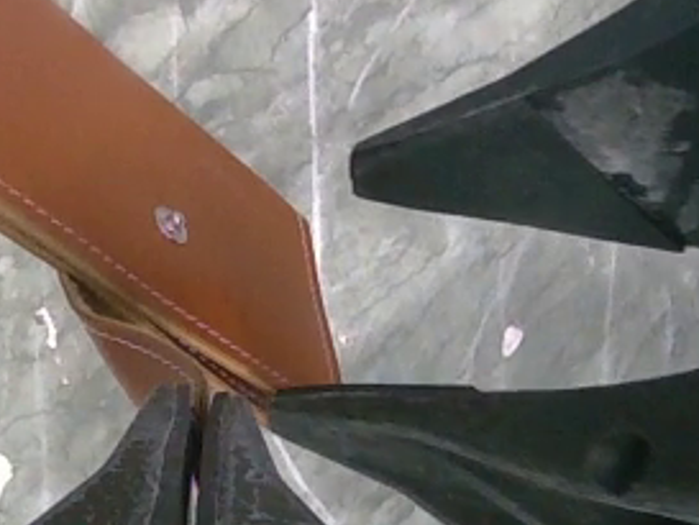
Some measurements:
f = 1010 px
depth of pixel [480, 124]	19 cm
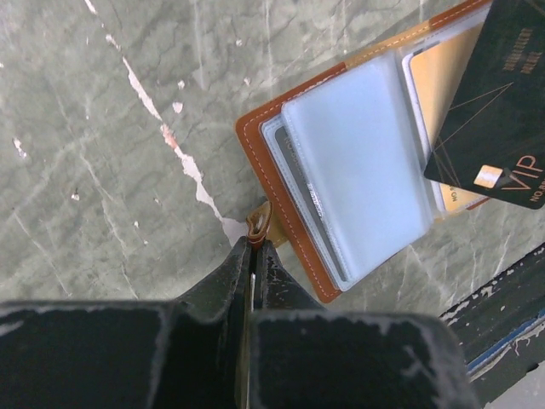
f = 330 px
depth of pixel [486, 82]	14 cm
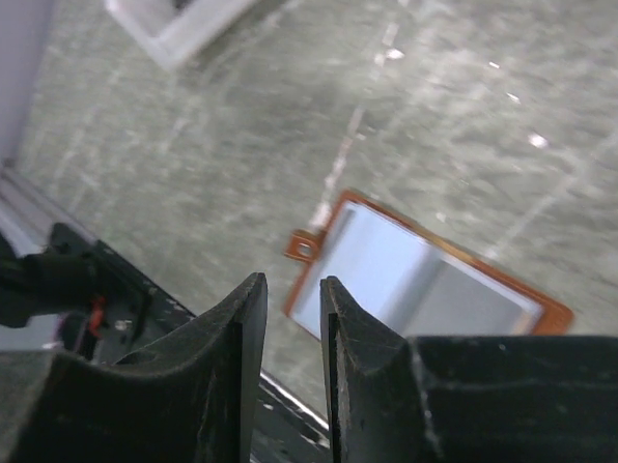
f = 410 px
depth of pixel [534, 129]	23 cm
